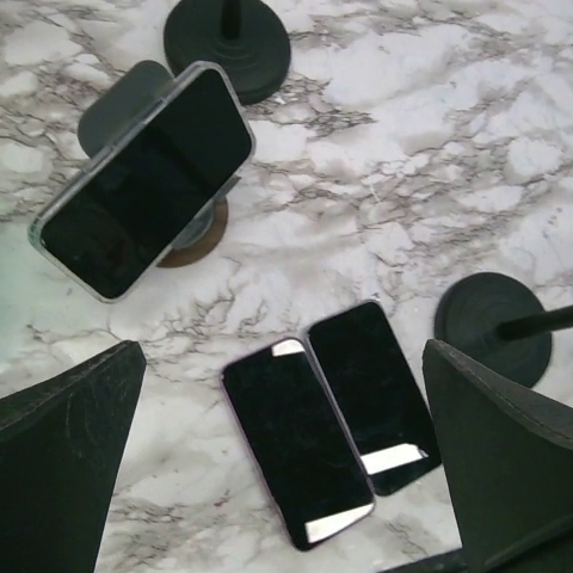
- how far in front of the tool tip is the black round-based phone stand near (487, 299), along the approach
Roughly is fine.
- 17 cm
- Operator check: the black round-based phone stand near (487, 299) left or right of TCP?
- right
